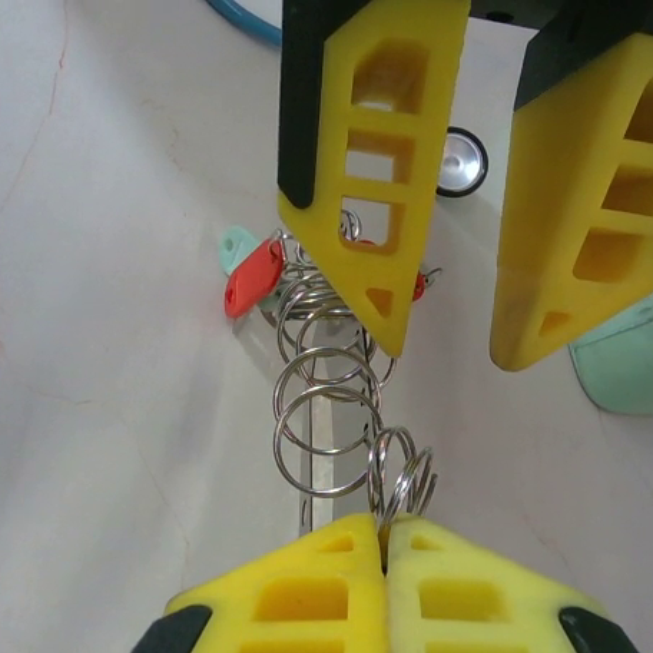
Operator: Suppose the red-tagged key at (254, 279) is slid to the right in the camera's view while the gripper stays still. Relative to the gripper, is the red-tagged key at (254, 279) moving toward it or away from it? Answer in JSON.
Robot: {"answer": "toward it"}
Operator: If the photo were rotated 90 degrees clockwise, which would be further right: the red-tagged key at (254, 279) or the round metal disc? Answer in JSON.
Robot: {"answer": "the round metal disc"}
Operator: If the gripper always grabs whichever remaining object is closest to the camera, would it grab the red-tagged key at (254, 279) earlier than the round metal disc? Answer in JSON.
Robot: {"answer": "yes"}
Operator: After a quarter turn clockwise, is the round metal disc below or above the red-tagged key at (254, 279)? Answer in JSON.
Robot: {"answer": "below"}
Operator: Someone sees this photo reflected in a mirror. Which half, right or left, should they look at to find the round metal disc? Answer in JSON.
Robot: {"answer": "left"}
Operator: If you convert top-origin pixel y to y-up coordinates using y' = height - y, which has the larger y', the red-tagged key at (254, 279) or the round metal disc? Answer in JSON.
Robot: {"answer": "the round metal disc"}
